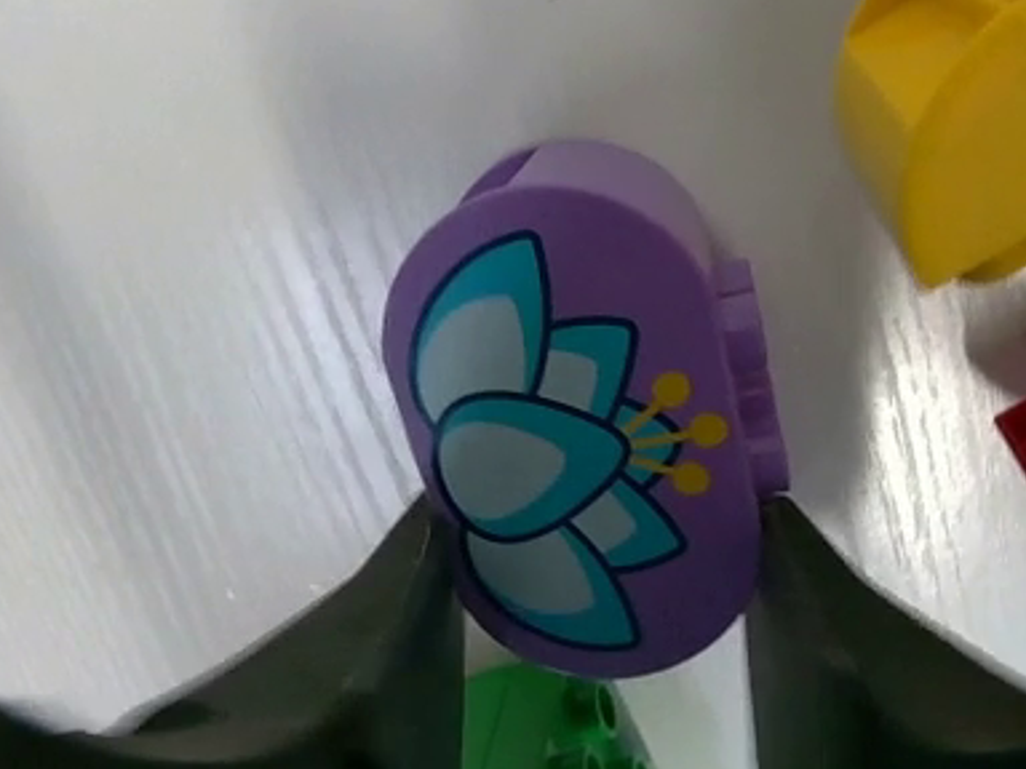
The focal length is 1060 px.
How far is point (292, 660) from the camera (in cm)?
8.7
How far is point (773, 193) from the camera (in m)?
0.14
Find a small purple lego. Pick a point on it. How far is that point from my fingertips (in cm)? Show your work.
Where the fingertips would meet: pixel (608, 518), depth: about 14.9 cm
Small purple lego: pixel (575, 364), depth: about 12.0 cm
Forward = object depth - fingertip depth = 12.0 - 14.9 = -2.9 cm
Right of the fingertips: about -0.3 cm
Down from the fingertips: about -2.2 cm
Distance = sqrt(forward^2 + right^2 + down^2) = sqrt((-2.9)^2 + (-0.3)^2 + (-2.2)^2) = 3.7 cm
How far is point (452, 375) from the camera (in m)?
0.12
